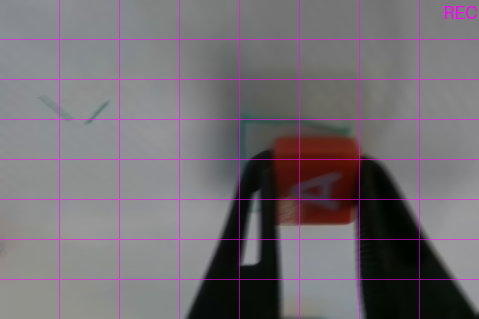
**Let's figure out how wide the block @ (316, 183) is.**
2.7 centimetres

